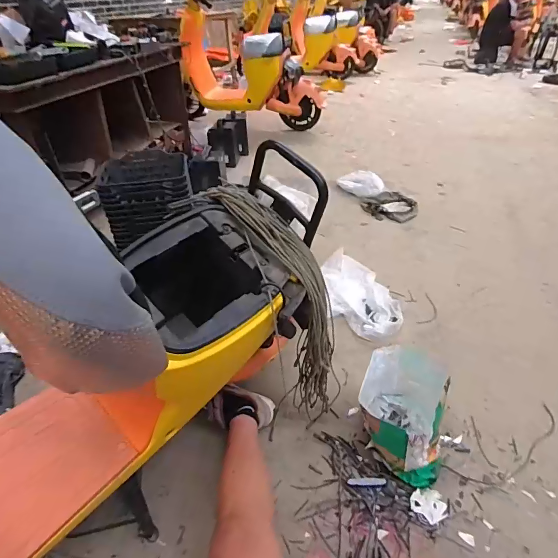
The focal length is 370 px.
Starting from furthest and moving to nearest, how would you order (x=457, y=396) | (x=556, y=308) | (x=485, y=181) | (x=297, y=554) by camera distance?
1. (x=485, y=181)
2. (x=556, y=308)
3. (x=457, y=396)
4. (x=297, y=554)

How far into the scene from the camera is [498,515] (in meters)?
0.863

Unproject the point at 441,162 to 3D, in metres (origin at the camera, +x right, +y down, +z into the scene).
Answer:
(1.088, -0.778, 2.489)

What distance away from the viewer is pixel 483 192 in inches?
83.63

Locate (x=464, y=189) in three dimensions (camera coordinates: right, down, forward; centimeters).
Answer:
(107.2, -51.5, 215.4)

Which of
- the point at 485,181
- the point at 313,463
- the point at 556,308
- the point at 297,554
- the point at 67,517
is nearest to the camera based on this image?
the point at 67,517

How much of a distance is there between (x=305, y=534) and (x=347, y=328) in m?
0.656

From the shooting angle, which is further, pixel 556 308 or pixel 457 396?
pixel 556 308

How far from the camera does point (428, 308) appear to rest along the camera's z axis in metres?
1.412

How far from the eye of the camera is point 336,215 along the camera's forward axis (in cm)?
193.2

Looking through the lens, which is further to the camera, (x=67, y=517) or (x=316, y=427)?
(x=316, y=427)

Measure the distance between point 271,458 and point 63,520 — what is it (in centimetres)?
48.8

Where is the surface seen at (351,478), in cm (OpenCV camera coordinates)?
(18.0, 49.5, 92.2)

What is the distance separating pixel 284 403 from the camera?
106.0 cm

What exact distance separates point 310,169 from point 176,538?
0.845 m

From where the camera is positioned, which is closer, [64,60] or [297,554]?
[297,554]

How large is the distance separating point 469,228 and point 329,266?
2.884ft

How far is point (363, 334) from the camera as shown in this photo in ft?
4.279

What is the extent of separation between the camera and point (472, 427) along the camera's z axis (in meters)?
1.028

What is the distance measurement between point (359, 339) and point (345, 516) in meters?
0.555

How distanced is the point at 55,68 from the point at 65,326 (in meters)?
1.765

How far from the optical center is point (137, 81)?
2032 millimetres

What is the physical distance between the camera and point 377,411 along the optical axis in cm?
104.6
